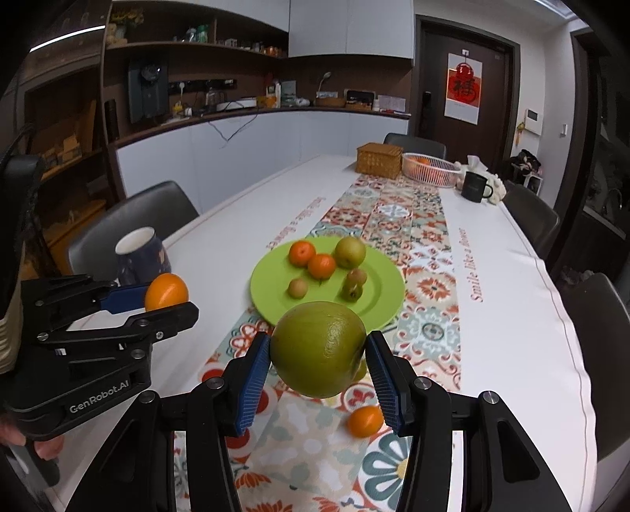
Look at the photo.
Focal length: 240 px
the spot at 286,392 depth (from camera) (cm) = 23.0
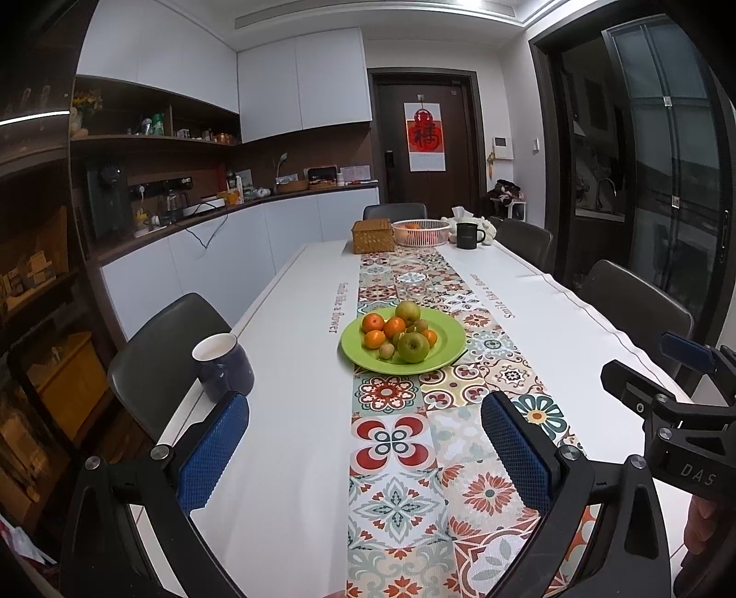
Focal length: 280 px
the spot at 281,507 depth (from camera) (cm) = 24.2
